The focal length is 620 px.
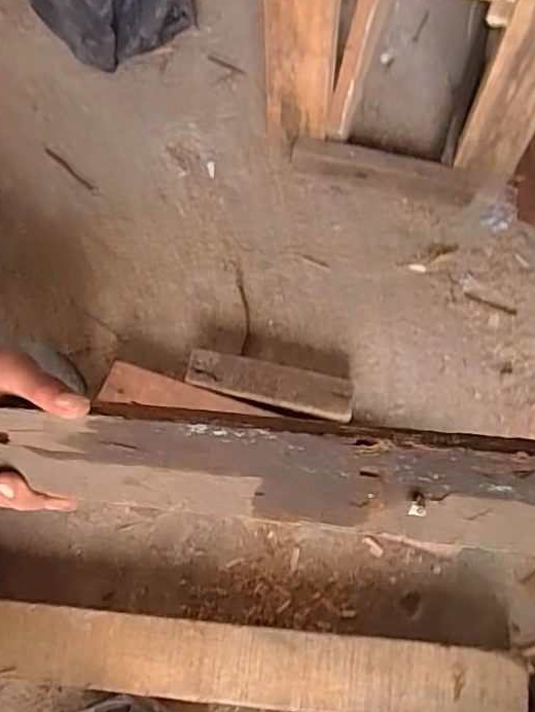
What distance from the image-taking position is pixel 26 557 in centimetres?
48.6

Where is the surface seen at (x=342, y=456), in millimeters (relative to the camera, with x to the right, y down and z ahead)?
(40, 59, 334)

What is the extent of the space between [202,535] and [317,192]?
342 mm

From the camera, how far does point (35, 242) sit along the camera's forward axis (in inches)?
24.05

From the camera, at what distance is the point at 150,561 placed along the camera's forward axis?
0.48 m

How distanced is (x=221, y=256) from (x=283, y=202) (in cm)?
8.1

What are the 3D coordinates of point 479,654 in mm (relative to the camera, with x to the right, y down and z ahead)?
(150, 214, 408)

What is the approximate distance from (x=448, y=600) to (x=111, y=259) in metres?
0.42

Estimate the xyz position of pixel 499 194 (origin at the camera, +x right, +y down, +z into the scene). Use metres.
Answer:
(0.217, -0.140, 0.622)

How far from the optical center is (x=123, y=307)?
57.8cm

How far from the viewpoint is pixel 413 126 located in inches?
26.78

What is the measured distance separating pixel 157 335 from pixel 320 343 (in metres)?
0.14

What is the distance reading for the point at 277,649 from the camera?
414 millimetres

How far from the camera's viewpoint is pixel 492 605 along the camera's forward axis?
1.508 ft

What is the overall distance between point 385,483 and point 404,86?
49.8cm

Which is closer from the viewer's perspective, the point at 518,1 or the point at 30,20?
the point at 518,1

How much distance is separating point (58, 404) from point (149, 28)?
455 millimetres

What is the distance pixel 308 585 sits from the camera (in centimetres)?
46.8

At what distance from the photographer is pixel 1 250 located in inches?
24.05
